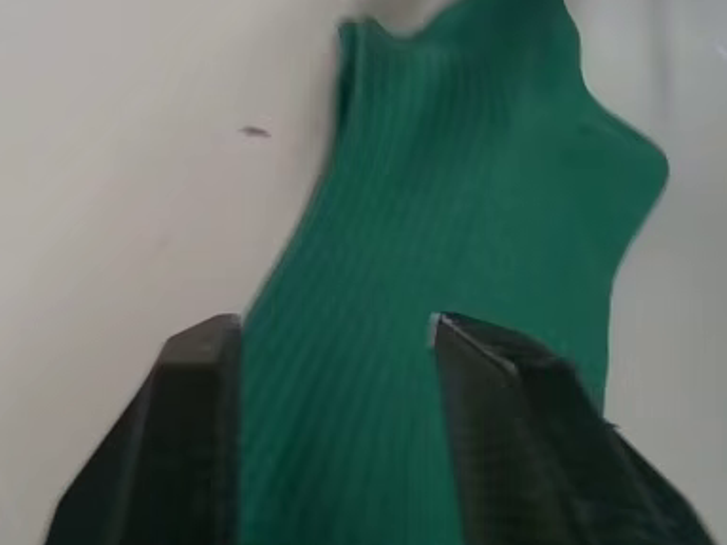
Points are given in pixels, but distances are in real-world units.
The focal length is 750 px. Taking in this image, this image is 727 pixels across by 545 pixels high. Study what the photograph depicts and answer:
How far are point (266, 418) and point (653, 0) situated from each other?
8.95 inches

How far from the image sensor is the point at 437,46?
0.227 meters

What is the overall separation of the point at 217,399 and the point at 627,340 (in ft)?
0.471

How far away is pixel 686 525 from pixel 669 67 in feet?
0.760

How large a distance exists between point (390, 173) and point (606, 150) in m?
0.069

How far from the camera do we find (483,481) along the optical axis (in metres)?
0.080

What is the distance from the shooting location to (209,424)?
0.225 ft

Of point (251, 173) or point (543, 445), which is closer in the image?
point (543, 445)

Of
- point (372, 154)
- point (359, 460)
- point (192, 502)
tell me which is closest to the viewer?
point (192, 502)

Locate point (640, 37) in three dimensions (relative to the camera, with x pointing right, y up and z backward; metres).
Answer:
(0.095, 0.082, -0.270)

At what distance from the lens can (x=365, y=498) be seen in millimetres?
137

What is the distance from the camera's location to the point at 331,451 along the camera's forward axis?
0.464 feet

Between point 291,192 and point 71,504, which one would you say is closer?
point 71,504

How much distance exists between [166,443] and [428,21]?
0.204 meters

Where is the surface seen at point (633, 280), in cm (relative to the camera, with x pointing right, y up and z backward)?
(7.0, -0.2, -20.4)

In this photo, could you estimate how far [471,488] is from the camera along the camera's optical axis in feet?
0.275

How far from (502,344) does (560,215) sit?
12.5 centimetres

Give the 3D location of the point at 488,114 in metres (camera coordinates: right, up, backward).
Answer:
(0.035, 0.044, -0.215)

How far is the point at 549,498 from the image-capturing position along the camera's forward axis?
65mm

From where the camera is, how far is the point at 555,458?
2.64 inches

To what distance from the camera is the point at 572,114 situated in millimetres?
227

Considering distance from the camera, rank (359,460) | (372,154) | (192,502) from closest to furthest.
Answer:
1. (192,502)
2. (359,460)
3. (372,154)
